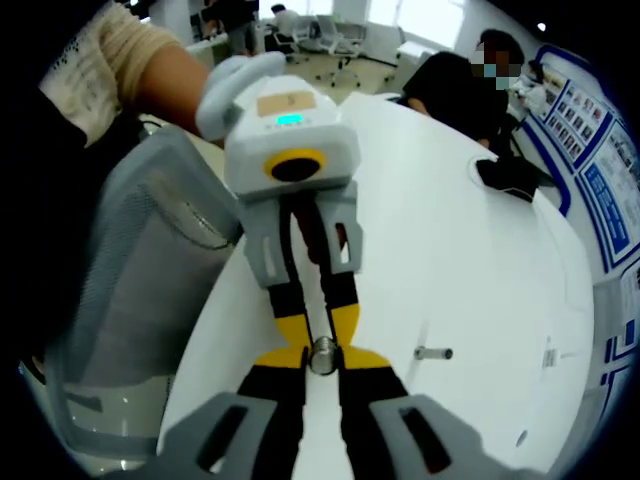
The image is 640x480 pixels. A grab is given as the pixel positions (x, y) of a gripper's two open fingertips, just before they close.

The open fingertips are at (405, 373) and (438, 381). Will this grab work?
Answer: No

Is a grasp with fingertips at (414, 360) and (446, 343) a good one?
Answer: Yes

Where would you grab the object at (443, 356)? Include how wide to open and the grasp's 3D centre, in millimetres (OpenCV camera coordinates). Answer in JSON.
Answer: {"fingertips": [[411, 364], [449, 342]], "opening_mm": 51, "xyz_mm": [112, 109, 178]}

